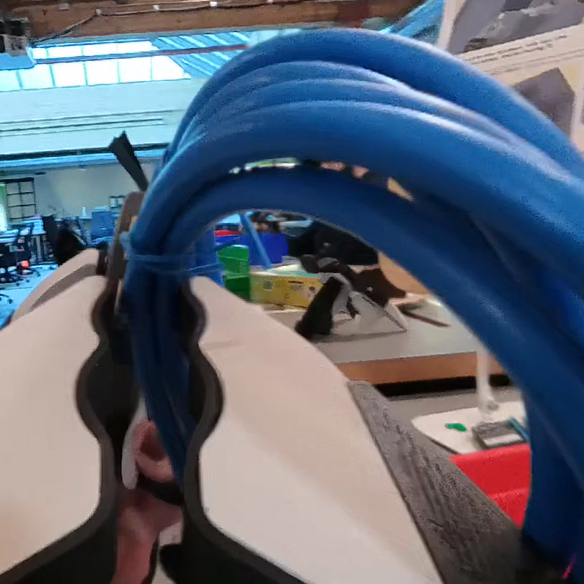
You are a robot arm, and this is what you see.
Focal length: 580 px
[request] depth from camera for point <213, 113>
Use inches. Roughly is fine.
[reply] About 4 in
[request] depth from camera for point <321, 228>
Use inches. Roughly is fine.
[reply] About 89 in
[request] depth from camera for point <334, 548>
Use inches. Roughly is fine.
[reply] About 3 in
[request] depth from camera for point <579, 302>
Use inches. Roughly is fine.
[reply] About 3 in
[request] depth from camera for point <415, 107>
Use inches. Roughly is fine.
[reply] About 3 in
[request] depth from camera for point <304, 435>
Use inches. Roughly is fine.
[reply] About 3 in
